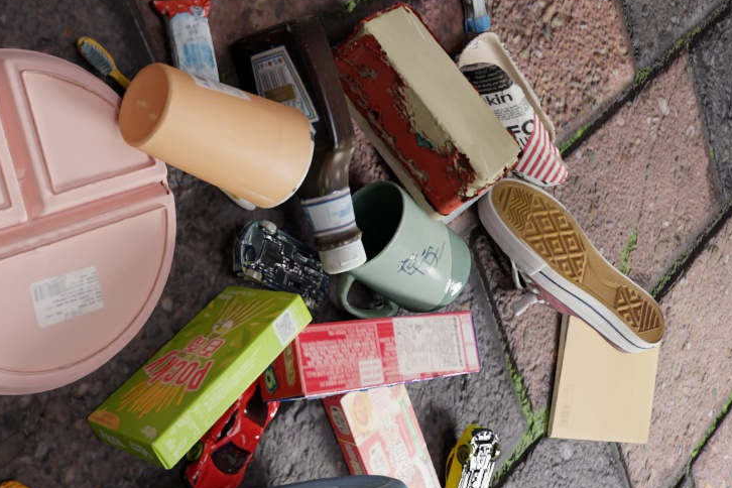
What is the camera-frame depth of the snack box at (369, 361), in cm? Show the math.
Opposite edges: (260, 379), (477, 344)
Real span across the line of sight ≈ 18.2 cm
Apparent span = √((477 - 260)² + (379 - 344)²) = 220 px
Focal length ≈ 930 px
Distance from the camera = focal length · real span / apparent span = 930 · 18.2 / 220 = 76.9 cm
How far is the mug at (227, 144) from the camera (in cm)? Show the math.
Opposite edges: (126, 90), (308, 172)
Real span across the line of sight ≈ 14.0 cm
Apparent span = √((308 - 126)² + (172 - 90)²) = 200 px
Distance from the camera = focal length · real span / apparent span = 930 · 14.0 / 200 = 65.1 cm
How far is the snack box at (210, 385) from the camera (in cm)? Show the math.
Opposite edges: (124, 452), (284, 292)
Real span across the line of sight ≈ 16.2 cm
Apparent span = √((284 - 124)² + (452 - 292)²) = 226 px
Distance from the camera = focal length · real span / apparent span = 930 · 16.2 / 226 = 66.7 cm
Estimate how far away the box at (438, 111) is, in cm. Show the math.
Opposite edges: (355, 27), (483, 193)
Real span across the line of sight ≈ 17.2 cm
Apparent span = √((483 - 355)² + (193 - 27)²) = 210 px
Distance from the camera = focal length · real span / apparent span = 930 · 17.2 / 210 = 76.2 cm
